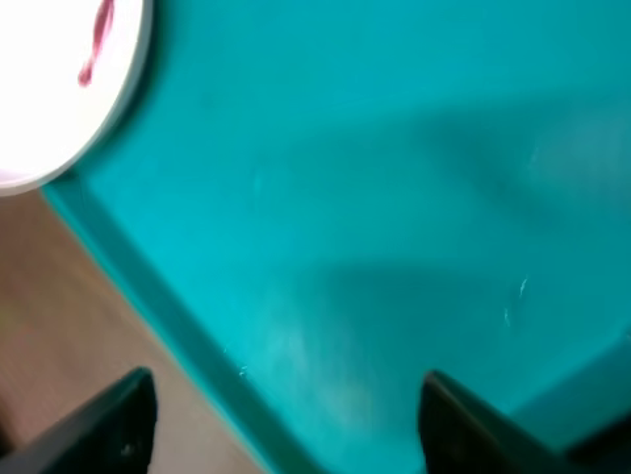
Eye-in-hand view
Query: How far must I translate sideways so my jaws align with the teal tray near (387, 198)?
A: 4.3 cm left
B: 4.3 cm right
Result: B
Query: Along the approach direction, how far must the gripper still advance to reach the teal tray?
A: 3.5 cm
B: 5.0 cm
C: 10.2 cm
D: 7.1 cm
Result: C
